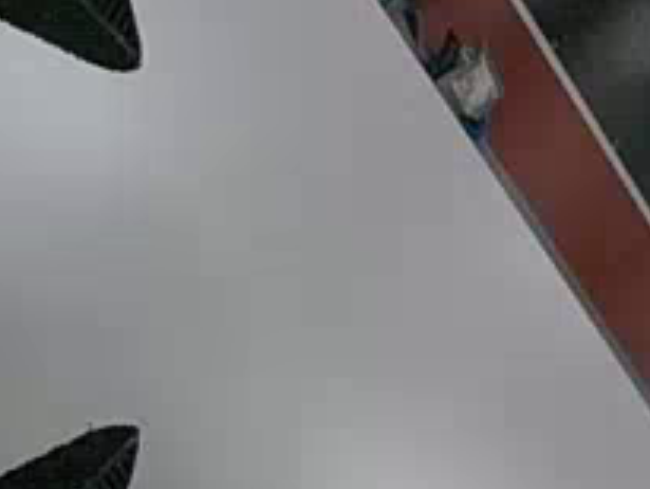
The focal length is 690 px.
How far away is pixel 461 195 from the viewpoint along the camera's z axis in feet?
1.45

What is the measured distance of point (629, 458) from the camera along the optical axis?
464mm

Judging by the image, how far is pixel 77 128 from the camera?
0.929 ft

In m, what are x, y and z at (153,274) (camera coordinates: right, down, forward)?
(-0.066, 0.012, 0.281)

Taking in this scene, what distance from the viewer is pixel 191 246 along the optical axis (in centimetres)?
29.8

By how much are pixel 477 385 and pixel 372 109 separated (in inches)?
6.87

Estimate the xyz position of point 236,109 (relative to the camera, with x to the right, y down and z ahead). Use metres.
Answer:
(-0.041, -0.065, 0.341)

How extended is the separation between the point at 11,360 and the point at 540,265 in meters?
0.35

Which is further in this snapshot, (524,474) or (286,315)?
(524,474)

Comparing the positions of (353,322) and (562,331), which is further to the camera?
(562,331)

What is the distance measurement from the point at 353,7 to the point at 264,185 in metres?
0.17

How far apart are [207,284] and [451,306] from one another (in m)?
0.16

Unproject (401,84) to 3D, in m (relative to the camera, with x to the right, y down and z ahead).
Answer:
(0.050, -0.103, 0.441)

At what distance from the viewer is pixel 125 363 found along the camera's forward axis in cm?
26.1

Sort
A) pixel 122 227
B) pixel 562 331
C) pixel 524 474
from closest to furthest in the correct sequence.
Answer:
pixel 122 227 < pixel 524 474 < pixel 562 331

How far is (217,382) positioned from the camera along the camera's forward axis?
0.925 feet

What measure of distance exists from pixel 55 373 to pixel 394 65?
290mm

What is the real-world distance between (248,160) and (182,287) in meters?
0.08

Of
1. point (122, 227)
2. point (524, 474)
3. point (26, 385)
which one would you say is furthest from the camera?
point (524, 474)

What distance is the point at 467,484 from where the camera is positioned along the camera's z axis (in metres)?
0.35

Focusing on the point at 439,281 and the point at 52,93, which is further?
the point at 439,281

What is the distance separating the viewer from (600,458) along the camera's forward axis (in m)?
0.44

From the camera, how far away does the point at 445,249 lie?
413 millimetres
